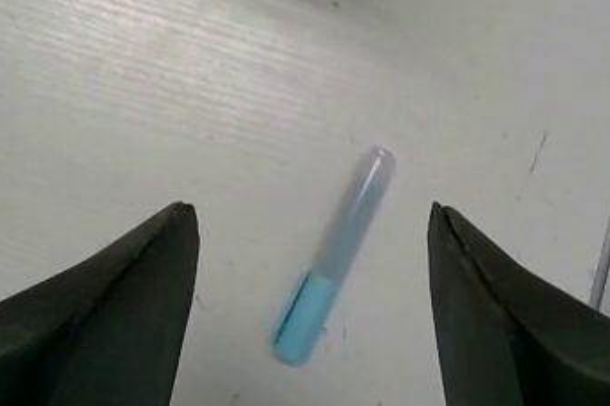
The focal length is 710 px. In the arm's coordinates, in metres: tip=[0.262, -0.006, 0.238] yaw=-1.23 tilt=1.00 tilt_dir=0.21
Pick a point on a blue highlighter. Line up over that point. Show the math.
Blue highlighter: at (302, 320)
Where the gripper would land: (240, 213)
Error right in the image ≈ 0.031 m
Error up in the image ≈ -0.054 m
Image right, in the arm's axes = (cos(yaw), sin(yaw)) = (cos(-1.23), sin(-1.23)) = (0.334, -0.942)
Image up, in the arm's axes = (-sin(yaw), cos(yaw)) = (0.942, 0.334)
Move = error right × image right + error up × image up = 0.031 × (0.334, -0.942) + (-0.054) × (0.942, 0.334) = (-0.041, -0.047) m
New position = tip + move = (0.262, -0.006) + (-0.041, -0.047) = (0.221, -0.053) m
Length of the move = √((-0.041)² + (-0.047)²) = 0.062 m
Lined up before moving (within 0.02 m)? 0.062 ≥ 0.02, so no
